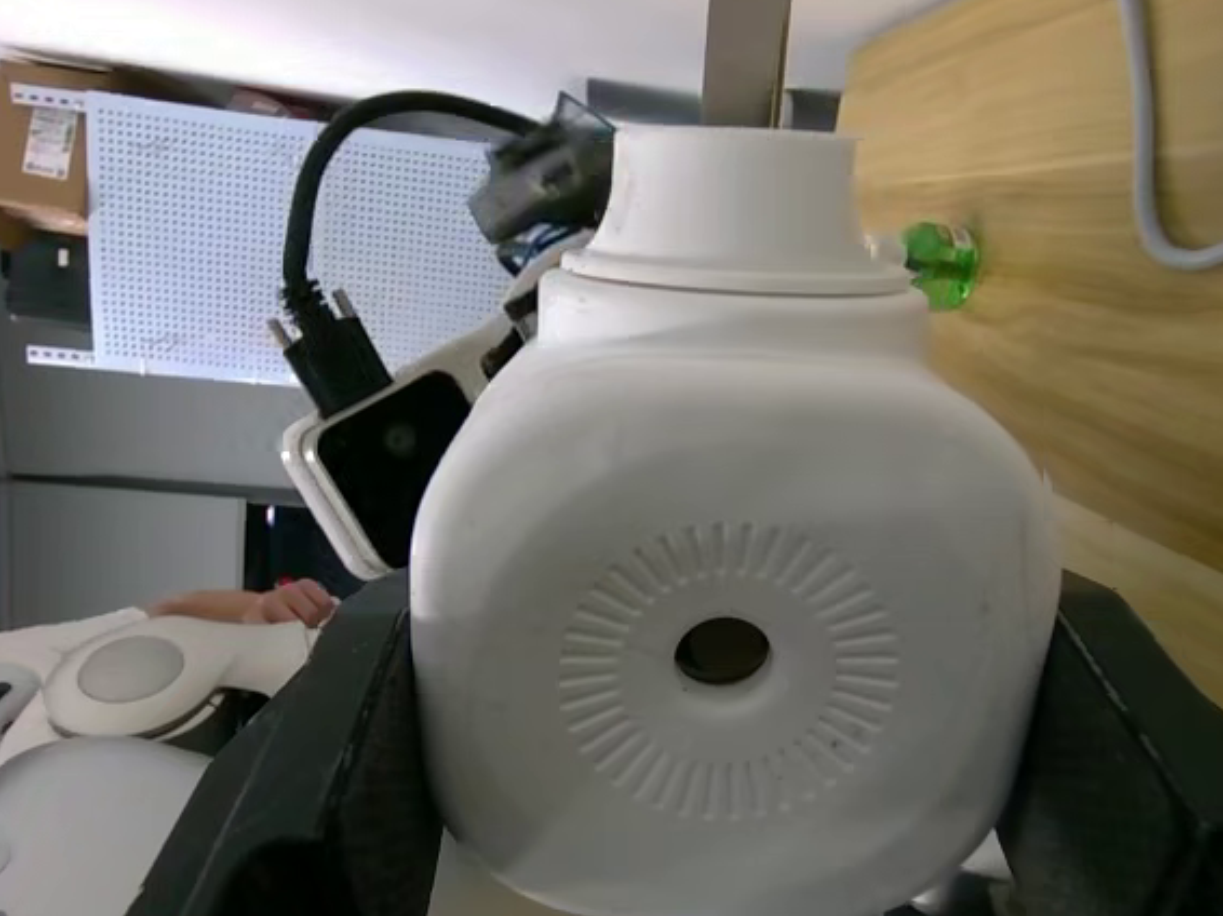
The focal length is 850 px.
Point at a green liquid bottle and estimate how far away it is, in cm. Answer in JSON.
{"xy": [943, 253], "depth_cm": 43.6}
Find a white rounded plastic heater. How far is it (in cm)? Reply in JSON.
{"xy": [737, 571], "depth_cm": 7.2}
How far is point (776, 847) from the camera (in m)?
0.081
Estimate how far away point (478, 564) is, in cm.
7.0
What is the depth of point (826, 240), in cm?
7.3
